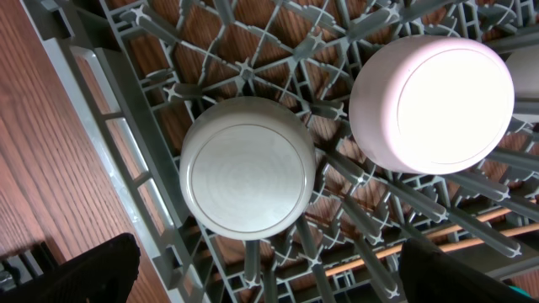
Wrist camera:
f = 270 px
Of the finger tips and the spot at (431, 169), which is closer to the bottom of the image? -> the finger tips
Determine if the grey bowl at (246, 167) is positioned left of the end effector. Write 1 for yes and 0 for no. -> 1
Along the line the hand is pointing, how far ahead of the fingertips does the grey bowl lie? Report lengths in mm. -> 98 millimeters
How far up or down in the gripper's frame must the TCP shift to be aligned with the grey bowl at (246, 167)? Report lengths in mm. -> down: 23 millimeters
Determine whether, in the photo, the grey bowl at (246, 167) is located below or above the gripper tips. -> above
